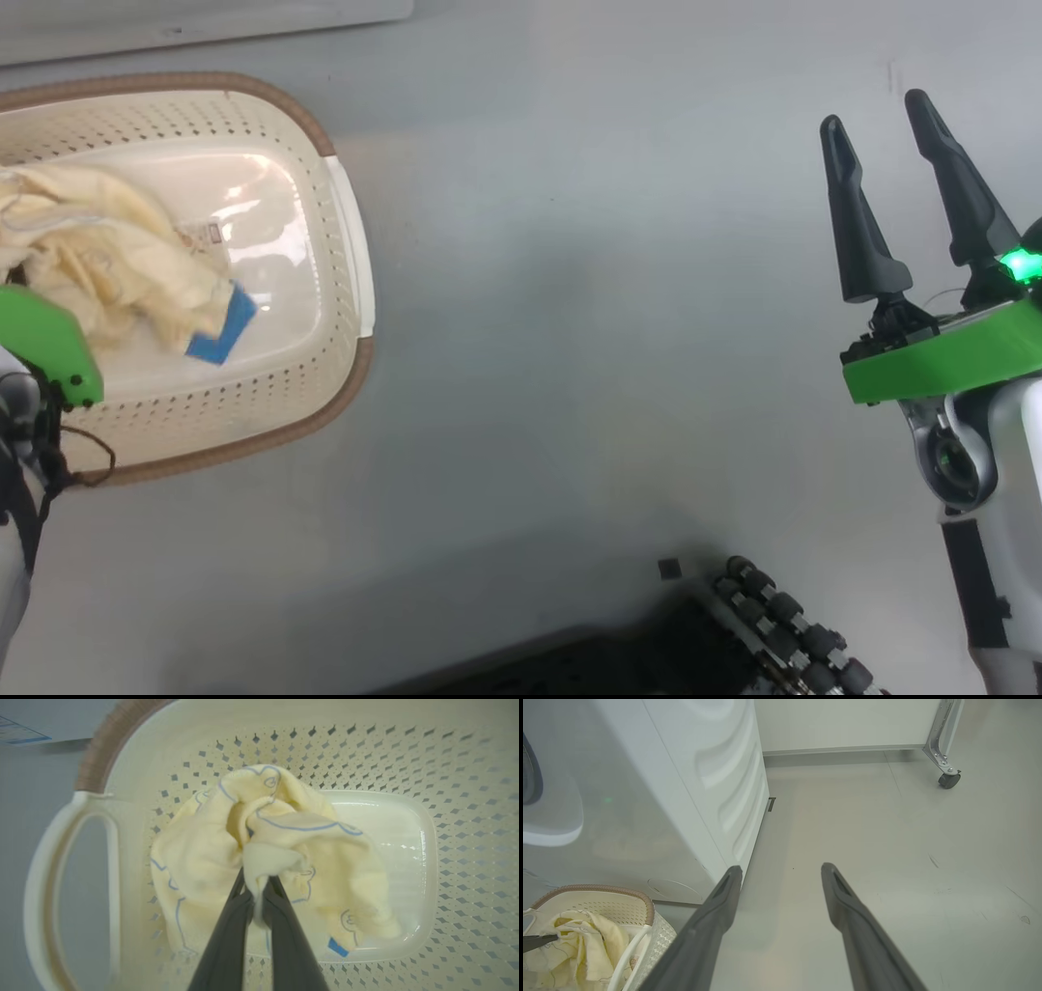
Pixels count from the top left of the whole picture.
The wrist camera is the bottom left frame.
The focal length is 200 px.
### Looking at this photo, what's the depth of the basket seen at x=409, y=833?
Roughly 21.7 cm from the viewpoint.

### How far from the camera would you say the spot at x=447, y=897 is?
The spot at x=447, y=897 sits about 18.1 cm away.

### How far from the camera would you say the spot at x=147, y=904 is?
Its depth is about 15.9 cm.

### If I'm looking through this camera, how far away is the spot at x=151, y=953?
Looks like 15.5 cm.

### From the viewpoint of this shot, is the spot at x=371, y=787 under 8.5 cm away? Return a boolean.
False

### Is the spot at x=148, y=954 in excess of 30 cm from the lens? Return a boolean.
False

